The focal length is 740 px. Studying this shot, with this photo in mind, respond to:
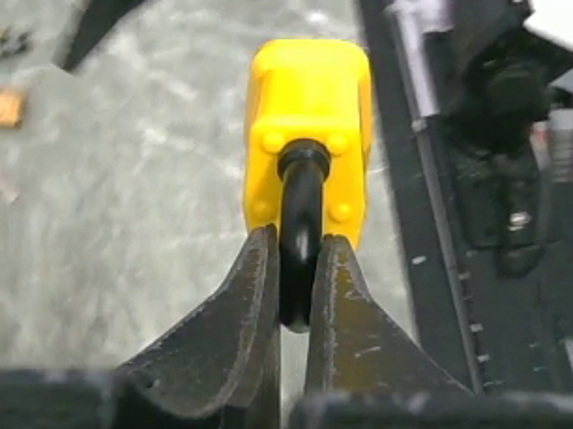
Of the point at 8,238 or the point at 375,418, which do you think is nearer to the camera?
the point at 375,418

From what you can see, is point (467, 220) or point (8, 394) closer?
point (8, 394)

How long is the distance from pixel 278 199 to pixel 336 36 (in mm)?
478

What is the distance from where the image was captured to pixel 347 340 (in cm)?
9.1

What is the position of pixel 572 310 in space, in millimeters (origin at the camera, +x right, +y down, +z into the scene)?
(196, 65, 494)

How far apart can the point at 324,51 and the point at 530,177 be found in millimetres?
407

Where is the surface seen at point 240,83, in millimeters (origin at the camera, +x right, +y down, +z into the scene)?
(-35, -104, 577)

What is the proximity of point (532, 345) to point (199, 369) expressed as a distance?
44.2 centimetres

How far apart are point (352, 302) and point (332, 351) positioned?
18mm

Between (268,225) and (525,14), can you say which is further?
(525,14)

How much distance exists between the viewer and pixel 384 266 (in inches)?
19.92

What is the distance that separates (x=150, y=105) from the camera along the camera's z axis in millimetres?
561

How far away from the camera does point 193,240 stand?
50.9 centimetres

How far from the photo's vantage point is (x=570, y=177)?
54.5 cm

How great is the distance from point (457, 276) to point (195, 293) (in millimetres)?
179

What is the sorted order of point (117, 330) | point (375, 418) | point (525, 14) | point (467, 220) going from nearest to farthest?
point (375, 418), point (525, 14), point (117, 330), point (467, 220)

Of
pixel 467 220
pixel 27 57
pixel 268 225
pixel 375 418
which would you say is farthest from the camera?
pixel 27 57

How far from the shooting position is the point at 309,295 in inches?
4.24

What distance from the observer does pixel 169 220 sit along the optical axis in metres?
0.516

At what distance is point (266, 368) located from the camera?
8.3 cm

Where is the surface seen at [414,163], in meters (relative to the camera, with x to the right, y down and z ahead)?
(0.098, -0.039, 0.553)

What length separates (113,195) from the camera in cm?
52.2

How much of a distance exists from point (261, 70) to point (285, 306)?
0.075 m
